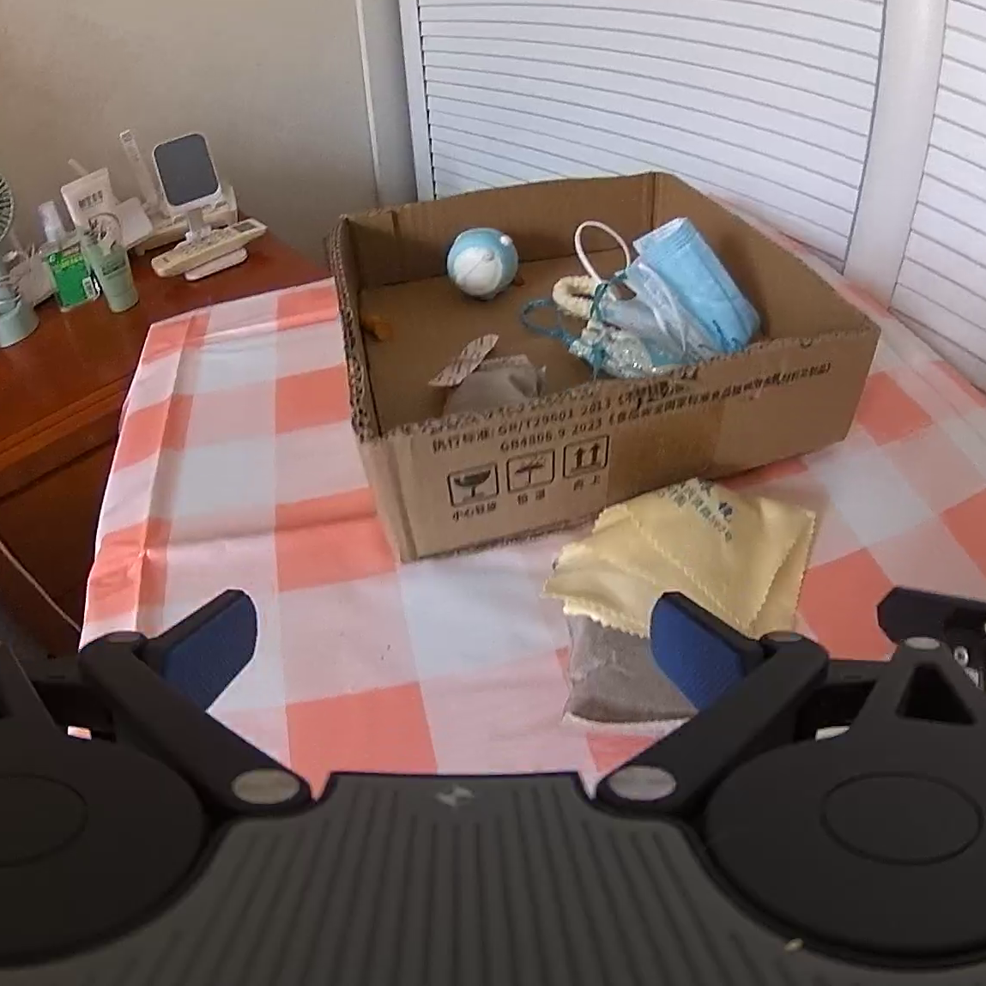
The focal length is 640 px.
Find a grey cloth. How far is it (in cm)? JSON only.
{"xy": [611, 675], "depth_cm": 21.7}
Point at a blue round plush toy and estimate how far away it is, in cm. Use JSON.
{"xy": [479, 266], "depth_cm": 39.3}
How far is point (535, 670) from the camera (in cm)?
23.8
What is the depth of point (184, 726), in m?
0.067
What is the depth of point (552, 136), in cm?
73.1
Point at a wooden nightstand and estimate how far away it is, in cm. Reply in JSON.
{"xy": [57, 375], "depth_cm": 52.7}
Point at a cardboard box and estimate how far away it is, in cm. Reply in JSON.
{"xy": [633, 454], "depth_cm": 26.4}
